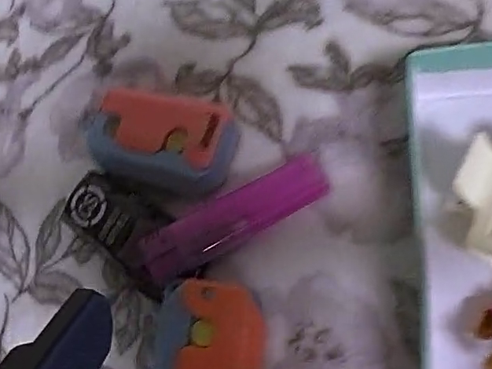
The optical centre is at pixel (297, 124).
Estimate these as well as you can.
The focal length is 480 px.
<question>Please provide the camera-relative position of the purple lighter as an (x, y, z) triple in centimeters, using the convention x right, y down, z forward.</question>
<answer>(-3.5, 3.0, 18.6)</answer>
